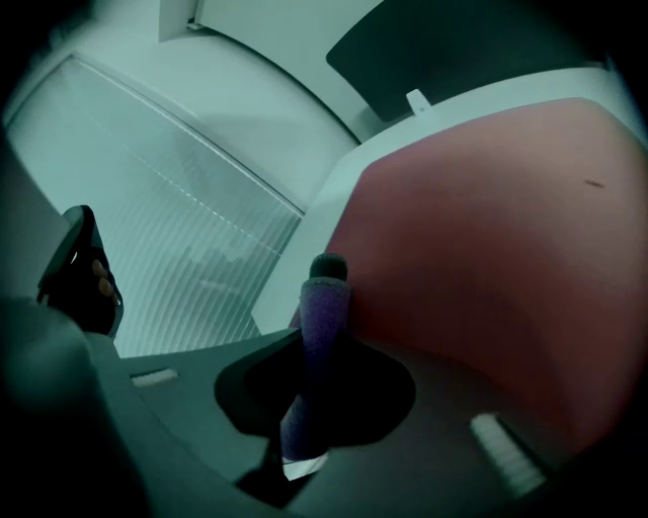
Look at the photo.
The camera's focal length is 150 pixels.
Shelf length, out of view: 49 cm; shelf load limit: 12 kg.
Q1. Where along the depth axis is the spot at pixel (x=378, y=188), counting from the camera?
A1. 230 millimeters

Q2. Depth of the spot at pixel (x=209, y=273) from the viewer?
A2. 357 millimeters

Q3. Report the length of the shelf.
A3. 49 cm

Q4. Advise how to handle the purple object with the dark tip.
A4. Grip it firmly around its middle and keep it steady so it does not slip.

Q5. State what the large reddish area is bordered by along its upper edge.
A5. a white border

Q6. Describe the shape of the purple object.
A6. It is a long, narrow cylinder.

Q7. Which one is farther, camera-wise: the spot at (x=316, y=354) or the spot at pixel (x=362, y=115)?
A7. the spot at pixel (x=362, y=115)

